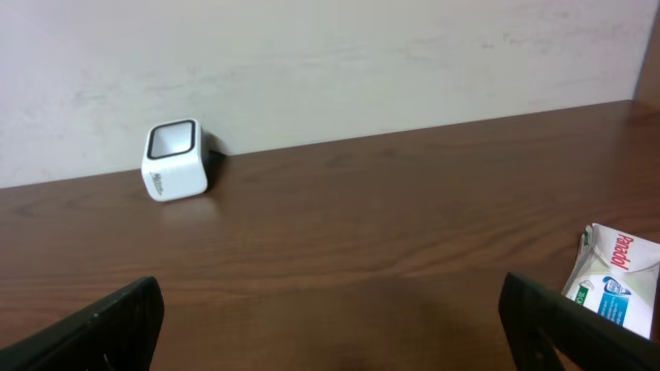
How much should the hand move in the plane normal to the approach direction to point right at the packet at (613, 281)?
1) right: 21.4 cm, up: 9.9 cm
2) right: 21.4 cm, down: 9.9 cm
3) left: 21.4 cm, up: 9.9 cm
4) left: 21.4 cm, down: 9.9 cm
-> 2) right: 21.4 cm, down: 9.9 cm
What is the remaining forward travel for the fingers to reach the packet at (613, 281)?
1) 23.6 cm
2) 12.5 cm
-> 2) 12.5 cm
